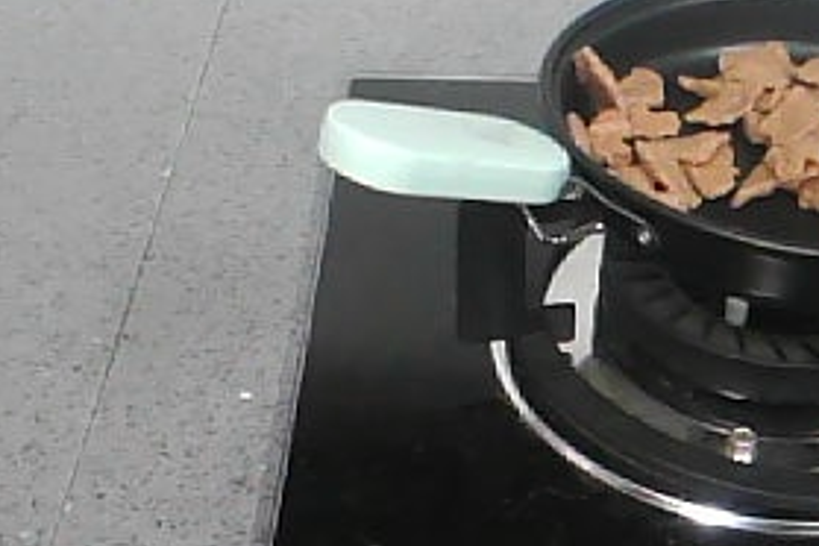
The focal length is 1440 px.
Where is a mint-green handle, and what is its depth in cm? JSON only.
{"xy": [400, 148], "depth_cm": 31.6}
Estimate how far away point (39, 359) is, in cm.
45.4
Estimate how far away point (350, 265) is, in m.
0.489
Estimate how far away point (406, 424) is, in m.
0.429
